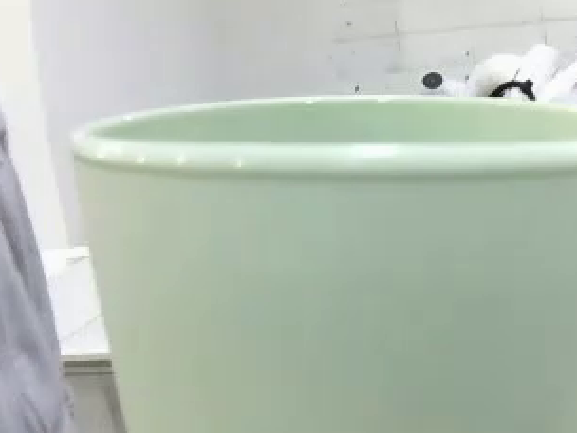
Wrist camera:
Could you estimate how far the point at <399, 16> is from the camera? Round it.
The camera is 352cm from the point at <399, 16>.
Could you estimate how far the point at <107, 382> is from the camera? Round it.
The camera is 214cm from the point at <107, 382>.
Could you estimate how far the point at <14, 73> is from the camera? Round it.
The camera is 197cm from the point at <14, 73>.
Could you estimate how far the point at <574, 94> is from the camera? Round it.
The camera is 94cm from the point at <574, 94>.
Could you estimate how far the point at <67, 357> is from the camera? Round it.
The camera is 129cm from the point at <67, 357>.
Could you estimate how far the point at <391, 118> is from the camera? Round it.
The camera is 12cm from the point at <391, 118>.
